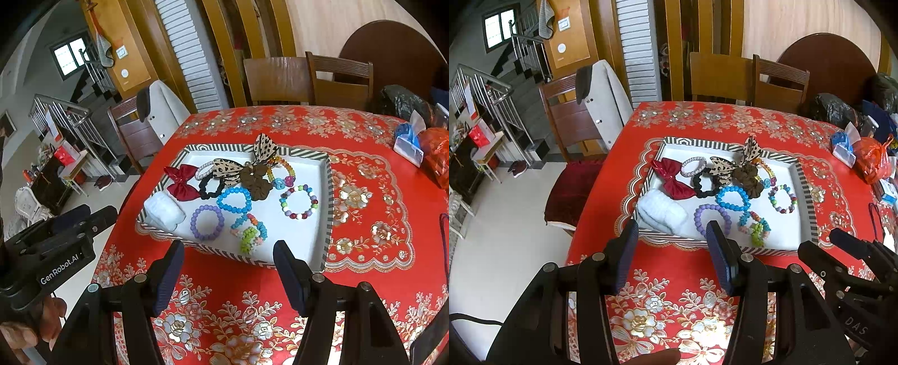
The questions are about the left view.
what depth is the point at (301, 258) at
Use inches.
Its depth is about 8.3 in.
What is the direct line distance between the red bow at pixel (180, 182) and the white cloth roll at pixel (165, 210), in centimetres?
About 7.3 cm apart.
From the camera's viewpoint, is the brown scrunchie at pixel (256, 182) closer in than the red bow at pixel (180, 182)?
Yes.
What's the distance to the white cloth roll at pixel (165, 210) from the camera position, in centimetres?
Close to 29.7 cm.
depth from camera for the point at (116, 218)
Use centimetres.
The depth is 14.3 cm.
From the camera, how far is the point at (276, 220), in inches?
Around 10.4 in.
